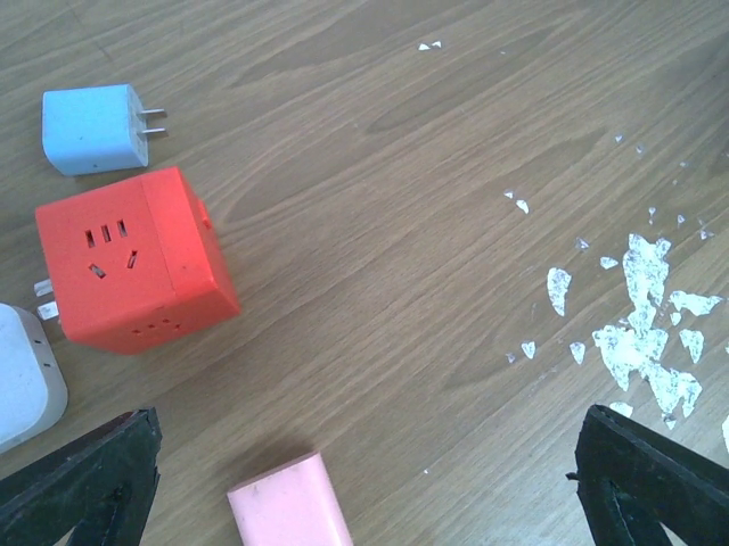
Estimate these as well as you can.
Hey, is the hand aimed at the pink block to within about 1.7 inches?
no
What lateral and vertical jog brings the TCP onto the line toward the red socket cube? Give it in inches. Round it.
4 inches left, then 0 inches up
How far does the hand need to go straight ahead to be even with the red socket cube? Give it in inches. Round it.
roughly 4 inches
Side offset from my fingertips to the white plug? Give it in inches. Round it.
6 inches left
